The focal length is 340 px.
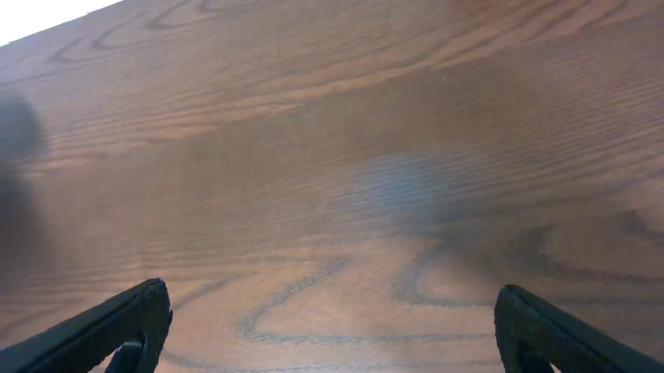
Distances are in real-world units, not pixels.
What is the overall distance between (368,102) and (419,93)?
0.171ft

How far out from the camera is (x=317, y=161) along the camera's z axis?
340 millimetres

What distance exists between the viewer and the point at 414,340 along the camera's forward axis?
0.251m

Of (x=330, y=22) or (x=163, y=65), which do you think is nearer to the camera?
(x=330, y=22)

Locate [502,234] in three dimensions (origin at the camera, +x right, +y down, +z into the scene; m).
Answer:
(0.137, 0.039, 0.265)

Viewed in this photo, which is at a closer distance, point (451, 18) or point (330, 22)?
point (451, 18)

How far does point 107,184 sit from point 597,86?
1.732 ft

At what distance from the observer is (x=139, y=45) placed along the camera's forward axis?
517mm

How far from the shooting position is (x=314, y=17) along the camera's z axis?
43.5 cm

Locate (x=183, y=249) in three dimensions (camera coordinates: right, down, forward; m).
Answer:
(-0.148, 0.065, 0.340)

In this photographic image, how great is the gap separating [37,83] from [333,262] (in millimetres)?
599

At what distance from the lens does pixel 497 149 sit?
0.295 m

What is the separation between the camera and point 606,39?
0.312 m

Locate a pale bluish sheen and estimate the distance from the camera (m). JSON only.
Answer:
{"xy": [399, 187], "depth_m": 0.305}

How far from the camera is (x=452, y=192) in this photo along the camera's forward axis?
29.1cm

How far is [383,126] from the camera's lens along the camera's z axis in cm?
33.7

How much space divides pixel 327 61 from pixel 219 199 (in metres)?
0.201
